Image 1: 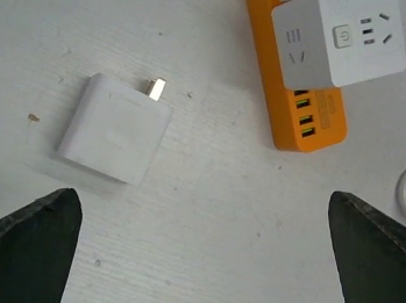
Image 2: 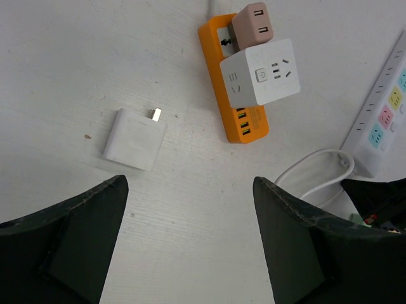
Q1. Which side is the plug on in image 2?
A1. left

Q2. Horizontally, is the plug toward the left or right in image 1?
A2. right

